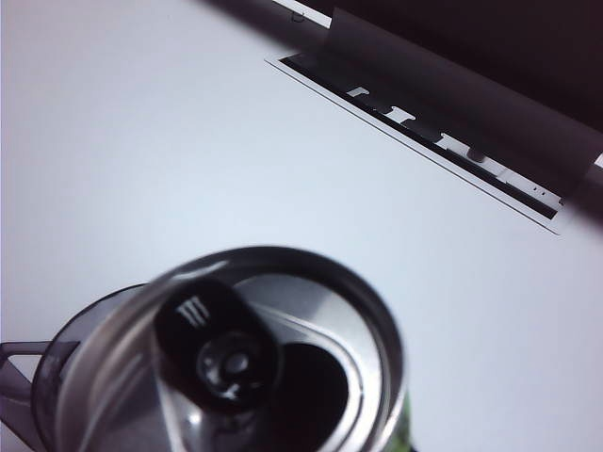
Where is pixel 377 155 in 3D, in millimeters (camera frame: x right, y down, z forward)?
(72, -70, 435)

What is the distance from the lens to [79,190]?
0.34 metres

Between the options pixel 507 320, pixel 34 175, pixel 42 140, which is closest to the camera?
pixel 507 320

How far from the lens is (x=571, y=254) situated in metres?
0.37

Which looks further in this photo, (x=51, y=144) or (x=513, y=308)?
(x=51, y=144)

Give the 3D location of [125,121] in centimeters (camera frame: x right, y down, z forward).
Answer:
(-17.3, -9.9, 41.2)

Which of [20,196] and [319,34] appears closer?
[20,196]

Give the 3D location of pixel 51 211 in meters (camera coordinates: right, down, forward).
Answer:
(-0.190, -0.010, 0.321)

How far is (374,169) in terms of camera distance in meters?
0.42

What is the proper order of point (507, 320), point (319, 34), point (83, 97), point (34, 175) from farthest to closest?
1. point (319, 34)
2. point (83, 97)
3. point (34, 175)
4. point (507, 320)

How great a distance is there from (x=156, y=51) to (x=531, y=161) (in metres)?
0.45

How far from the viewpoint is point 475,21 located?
1.550ft

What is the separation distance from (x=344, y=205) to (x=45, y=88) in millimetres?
325

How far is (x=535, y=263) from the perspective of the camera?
357mm

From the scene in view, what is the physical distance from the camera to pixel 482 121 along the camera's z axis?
19.35 inches

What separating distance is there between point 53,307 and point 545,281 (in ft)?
1.17

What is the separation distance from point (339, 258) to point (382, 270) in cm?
3.4

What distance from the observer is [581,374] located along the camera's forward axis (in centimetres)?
28.8

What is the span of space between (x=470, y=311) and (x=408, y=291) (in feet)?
0.15

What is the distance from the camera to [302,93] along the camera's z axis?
503mm

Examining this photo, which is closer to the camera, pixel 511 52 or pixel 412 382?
pixel 412 382

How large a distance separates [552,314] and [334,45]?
17.16 inches

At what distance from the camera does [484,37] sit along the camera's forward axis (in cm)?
47.3
